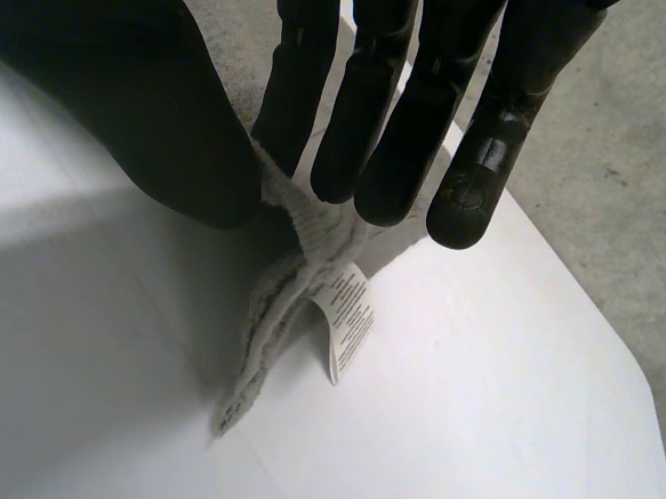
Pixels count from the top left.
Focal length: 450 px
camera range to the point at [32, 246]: 130 mm
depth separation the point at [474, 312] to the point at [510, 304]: 58 mm
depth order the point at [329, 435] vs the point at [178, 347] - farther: the point at [329, 435]
